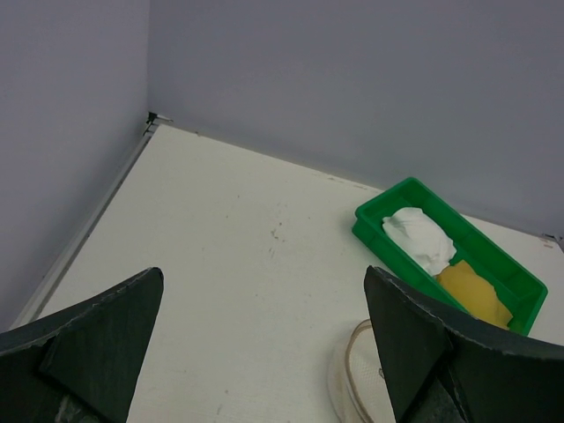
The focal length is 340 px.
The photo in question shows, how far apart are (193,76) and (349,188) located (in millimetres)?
438

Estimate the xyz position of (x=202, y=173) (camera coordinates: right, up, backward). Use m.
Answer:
(-0.179, 0.087, -0.722)

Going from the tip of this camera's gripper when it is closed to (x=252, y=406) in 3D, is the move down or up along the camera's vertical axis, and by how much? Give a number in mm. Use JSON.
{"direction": "down", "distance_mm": 232}

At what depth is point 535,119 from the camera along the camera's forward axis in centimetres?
74.7

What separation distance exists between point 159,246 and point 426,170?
657mm

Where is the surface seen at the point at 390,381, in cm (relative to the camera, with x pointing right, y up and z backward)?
(3.5, -5.7, -11.6)

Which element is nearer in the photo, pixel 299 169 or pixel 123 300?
pixel 123 300

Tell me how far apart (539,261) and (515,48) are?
53.3 centimetres

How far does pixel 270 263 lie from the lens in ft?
2.029

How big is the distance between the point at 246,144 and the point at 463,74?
50.3 cm

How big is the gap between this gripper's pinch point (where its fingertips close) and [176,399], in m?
0.380

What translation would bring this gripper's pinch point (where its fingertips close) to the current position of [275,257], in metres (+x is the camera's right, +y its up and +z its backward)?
(-0.014, -0.055, -0.483)

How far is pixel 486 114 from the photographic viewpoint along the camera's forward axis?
0.748m

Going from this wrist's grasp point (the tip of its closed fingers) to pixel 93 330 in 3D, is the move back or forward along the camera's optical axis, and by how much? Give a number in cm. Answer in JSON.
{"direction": "back", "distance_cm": 5.7}

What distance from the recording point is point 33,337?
0.246ft

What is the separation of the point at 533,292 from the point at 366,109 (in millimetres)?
529

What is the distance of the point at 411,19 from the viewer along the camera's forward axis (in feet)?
2.079

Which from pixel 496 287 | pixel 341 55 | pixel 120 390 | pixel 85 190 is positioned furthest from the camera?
pixel 496 287

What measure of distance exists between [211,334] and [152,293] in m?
0.403

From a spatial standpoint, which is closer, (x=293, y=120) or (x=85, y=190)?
(x=85, y=190)

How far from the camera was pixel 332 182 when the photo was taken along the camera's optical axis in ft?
2.724

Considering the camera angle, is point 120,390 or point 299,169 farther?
point 299,169

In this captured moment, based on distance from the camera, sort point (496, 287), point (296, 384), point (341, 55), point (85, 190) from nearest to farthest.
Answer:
1. point (296, 384)
2. point (85, 190)
3. point (341, 55)
4. point (496, 287)

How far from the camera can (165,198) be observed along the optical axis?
2.128 feet

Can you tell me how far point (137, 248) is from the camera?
56.2 centimetres

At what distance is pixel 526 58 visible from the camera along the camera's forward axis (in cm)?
66.3

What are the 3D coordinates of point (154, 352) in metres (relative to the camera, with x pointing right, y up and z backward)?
(-0.181, -0.187, -0.464)
